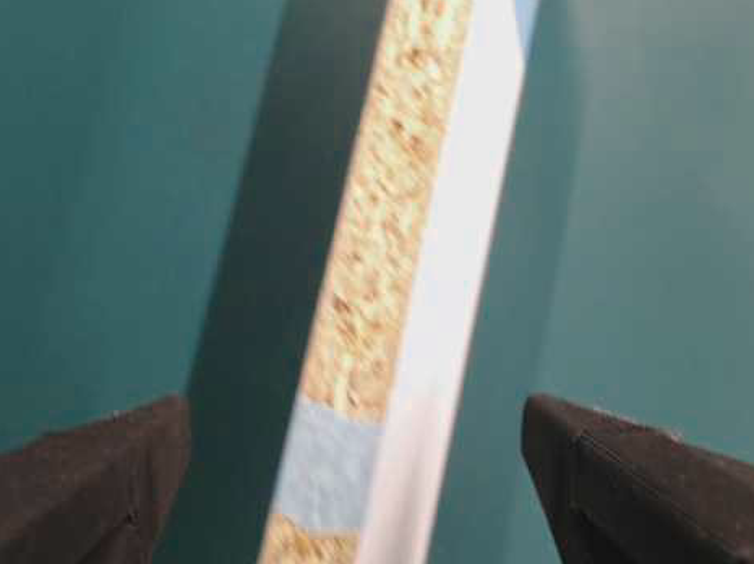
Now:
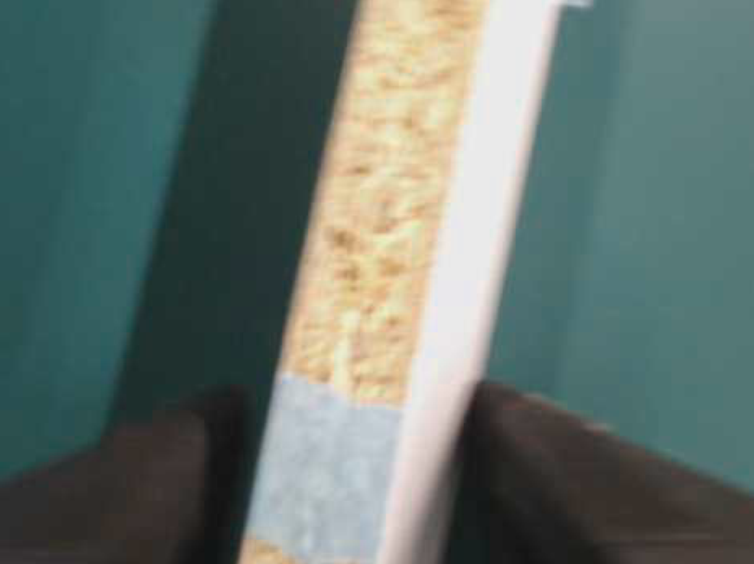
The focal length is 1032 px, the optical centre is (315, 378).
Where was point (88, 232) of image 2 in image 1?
[154, 309]
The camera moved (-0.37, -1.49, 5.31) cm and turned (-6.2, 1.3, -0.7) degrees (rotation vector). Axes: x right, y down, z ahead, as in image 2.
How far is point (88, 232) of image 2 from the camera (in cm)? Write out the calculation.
Match in image 1: (154, 309)
Lens distortion: small
With the camera's turn undone = (154, 309) rotated by (6.2, -1.3, 0.7) degrees = (129, 193)
Shift in x = 129 - 88 = 41 px
Pixels from centre = 129 - 315 = -186 px
Depth = (focal length * move right - pixels from centre * move ahead) / shift = (1032 * (-0.37) - (-186) * 5.31) / 41 = (-381.84 - (-987.66)) / 41 = 605.82 / 41 = 14.8 cm
